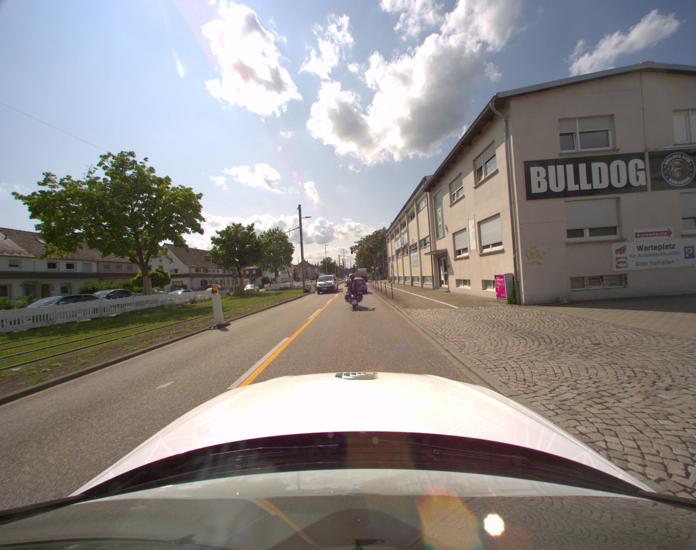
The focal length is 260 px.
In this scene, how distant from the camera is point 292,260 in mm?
55008

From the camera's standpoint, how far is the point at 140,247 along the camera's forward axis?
65.1 feet

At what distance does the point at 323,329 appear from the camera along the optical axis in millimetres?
7500

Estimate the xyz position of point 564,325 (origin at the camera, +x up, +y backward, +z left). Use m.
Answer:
(-1.18, -5.97, -4.84)

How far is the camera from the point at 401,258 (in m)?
33.4

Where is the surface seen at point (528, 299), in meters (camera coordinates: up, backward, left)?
(-0.92, -9.31, -6.28)

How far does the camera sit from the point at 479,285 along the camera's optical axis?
41.8 feet

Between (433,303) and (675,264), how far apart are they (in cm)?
841

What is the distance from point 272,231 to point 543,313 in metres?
49.9

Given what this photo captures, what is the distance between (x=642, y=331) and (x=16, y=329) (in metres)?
21.1

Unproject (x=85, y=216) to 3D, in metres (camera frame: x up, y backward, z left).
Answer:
(3.25, -15.10, 15.51)

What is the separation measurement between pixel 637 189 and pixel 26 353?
20.0 metres

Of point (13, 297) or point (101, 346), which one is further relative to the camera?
point (13, 297)

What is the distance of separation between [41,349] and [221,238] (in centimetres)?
2765

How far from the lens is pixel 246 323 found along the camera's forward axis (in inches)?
386

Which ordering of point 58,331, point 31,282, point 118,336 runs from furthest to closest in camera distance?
1. point 31,282
2. point 58,331
3. point 118,336

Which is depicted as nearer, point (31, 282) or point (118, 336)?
point (118, 336)

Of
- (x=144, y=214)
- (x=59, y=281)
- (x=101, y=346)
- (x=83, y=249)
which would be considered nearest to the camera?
(x=101, y=346)

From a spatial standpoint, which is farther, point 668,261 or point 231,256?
point 231,256

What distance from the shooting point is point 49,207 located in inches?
564

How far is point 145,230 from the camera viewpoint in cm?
2089

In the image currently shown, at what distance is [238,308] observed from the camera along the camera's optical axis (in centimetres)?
1664

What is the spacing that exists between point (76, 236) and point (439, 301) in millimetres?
23548
